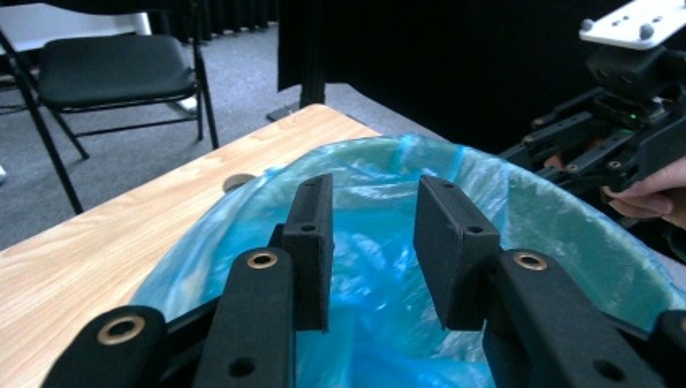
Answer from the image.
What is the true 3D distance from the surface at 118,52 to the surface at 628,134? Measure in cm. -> 124.4
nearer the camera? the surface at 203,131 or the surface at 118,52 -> surface at 118,52
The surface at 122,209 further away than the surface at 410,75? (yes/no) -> No
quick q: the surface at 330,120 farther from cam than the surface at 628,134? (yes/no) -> Yes
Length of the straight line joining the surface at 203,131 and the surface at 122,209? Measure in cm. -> 119.6
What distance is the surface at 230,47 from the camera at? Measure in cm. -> 221.2
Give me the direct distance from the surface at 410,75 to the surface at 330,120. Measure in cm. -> 80.7
